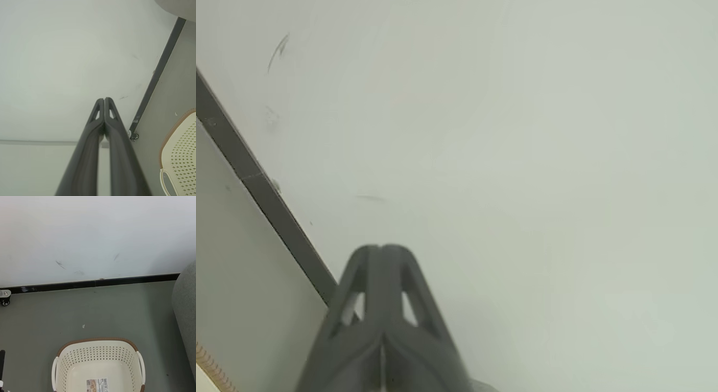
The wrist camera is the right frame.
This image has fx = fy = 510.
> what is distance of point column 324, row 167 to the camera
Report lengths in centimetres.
The camera is 79.3 centimetres from point column 324, row 167.
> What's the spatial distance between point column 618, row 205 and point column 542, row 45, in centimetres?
Close to 27.9 centimetres.
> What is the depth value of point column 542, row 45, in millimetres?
659 millimetres or so.
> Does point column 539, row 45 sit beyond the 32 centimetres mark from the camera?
Yes
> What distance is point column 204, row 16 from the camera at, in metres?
It's about 0.648 metres away.
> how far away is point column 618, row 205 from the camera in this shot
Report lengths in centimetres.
Close to 79.9 centimetres.
